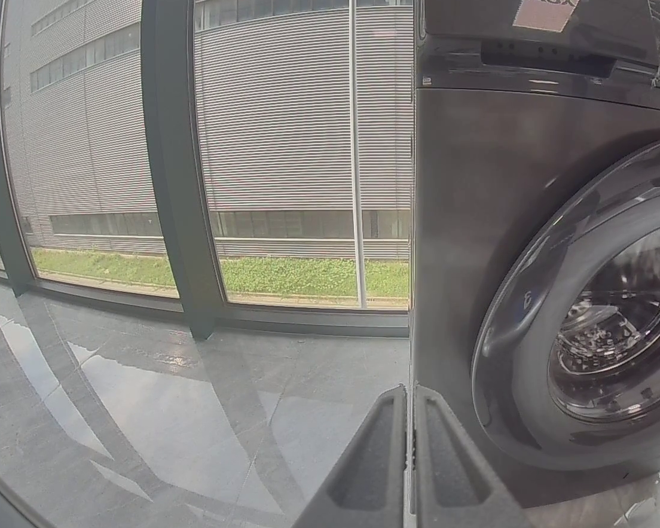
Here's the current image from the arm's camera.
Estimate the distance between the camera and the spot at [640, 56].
133 mm
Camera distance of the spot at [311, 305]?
1138 mm
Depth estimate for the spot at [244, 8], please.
758 mm
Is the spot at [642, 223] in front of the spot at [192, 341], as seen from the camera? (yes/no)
Yes
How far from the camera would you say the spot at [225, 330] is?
1159 mm
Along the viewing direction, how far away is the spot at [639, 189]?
165 mm
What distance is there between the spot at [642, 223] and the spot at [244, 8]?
1083 mm
